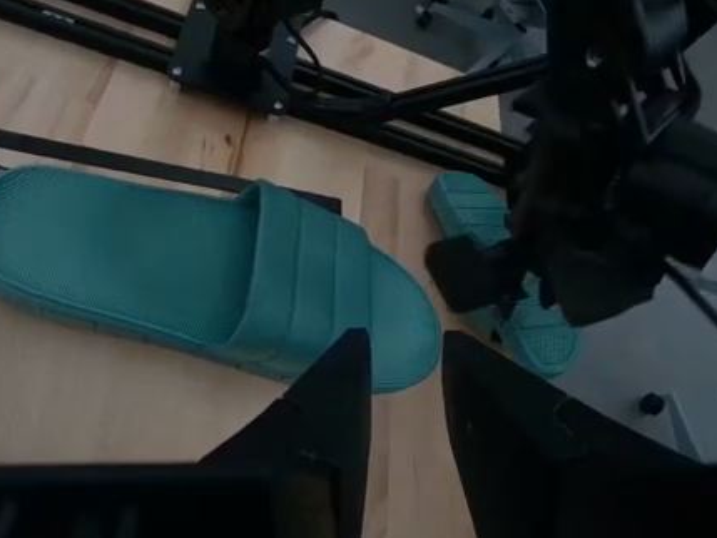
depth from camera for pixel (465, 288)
421 mm
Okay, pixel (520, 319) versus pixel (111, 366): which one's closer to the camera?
pixel (111, 366)
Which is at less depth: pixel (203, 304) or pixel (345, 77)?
pixel (203, 304)
